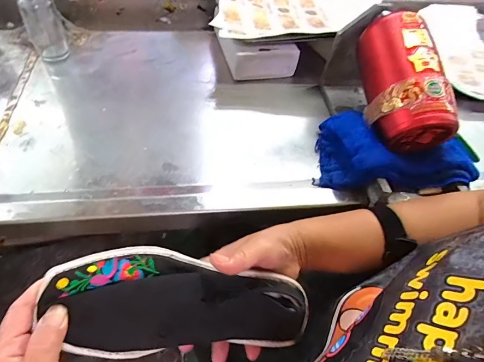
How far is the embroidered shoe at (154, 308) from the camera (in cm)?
27.8
